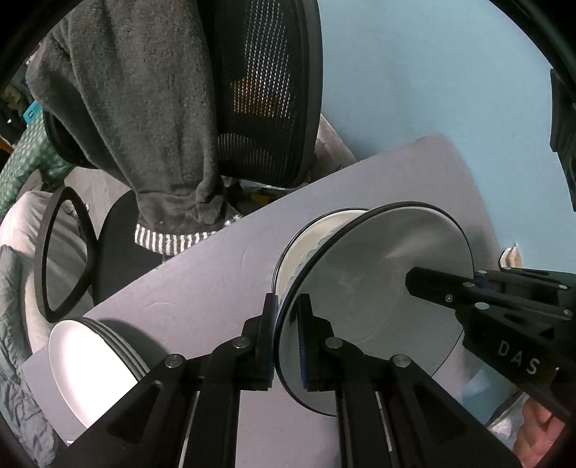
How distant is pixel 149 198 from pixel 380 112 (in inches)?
18.77

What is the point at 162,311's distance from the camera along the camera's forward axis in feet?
0.59

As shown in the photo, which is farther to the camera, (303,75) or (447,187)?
(447,187)

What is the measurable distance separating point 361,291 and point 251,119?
206mm

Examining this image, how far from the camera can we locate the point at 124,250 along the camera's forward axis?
0.37 meters

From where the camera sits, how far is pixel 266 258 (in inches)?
7.77

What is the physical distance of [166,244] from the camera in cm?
37.2

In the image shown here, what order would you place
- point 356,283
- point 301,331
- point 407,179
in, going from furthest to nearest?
point 407,179
point 356,283
point 301,331

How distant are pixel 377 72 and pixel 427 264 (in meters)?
0.36

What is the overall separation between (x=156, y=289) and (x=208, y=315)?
57 millimetres

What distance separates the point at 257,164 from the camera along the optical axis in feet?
0.97

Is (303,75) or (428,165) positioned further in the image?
(428,165)

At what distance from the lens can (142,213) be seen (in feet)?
1.22

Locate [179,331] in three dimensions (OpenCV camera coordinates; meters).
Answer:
(-0.102, 0.084, 0.180)

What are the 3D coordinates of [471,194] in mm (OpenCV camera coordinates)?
(275, -72, 235)

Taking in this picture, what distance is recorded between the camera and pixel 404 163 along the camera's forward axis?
0.23 metres

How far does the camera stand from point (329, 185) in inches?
8.33

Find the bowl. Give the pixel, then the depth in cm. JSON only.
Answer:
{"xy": [374, 306], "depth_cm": 13.5}
